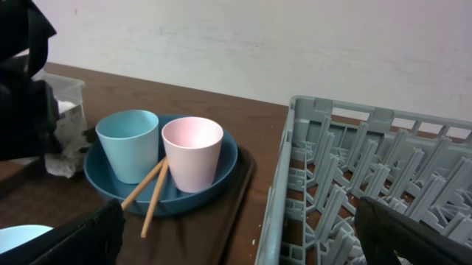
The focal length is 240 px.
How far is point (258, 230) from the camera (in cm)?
28.3
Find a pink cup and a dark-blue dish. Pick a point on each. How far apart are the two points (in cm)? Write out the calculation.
Pink cup: at (192, 133), depth ≈ 32.7 cm
Dark-blue dish: at (178, 202), depth ≈ 26.6 cm
Offset in the image plane ≈ 7.6 cm
Depth offset = 32.7 − 26.6 = 6.1 cm
Total distance = √(offset in the image plane² + depth offset²) = √(7.6² + 6.1²) = 9.7 cm
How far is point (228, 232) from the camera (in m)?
0.274
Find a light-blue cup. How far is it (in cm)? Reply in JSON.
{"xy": [127, 129], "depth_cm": 33.2}
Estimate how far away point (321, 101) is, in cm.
38.5
